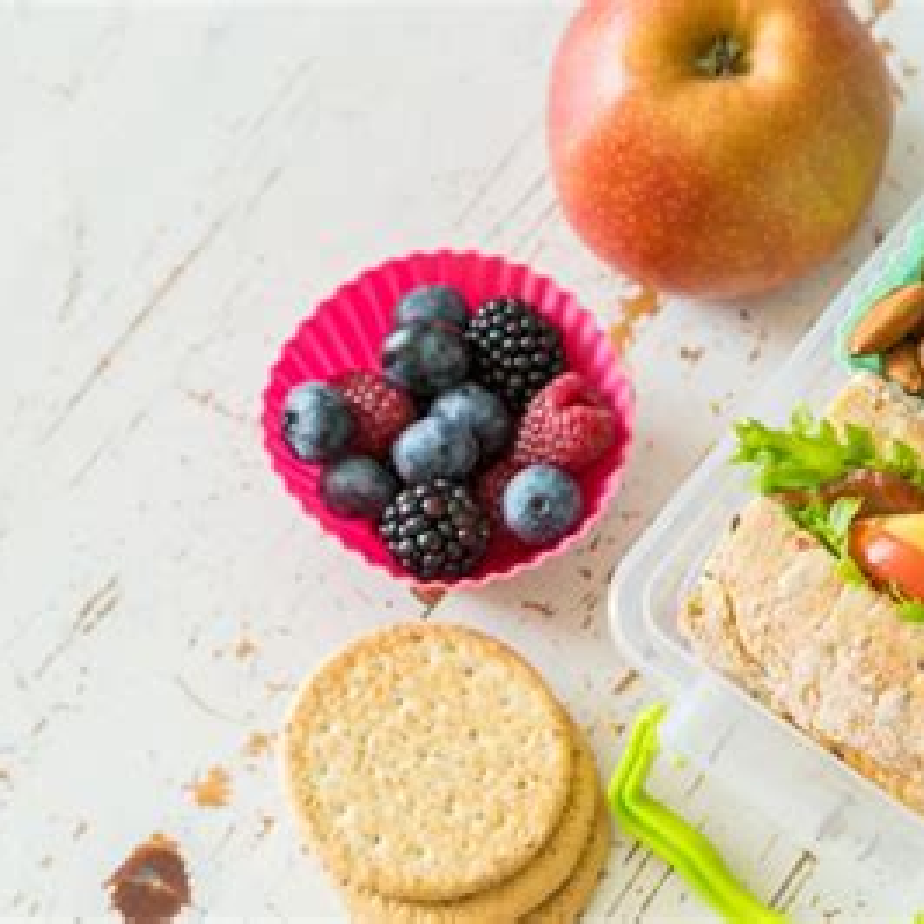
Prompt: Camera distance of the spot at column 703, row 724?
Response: Approximately 26.5 inches

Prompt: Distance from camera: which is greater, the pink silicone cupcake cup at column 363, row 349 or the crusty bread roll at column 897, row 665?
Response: The pink silicone cupcake cup

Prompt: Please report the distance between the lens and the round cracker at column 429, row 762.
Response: Approximately 26.8 inches

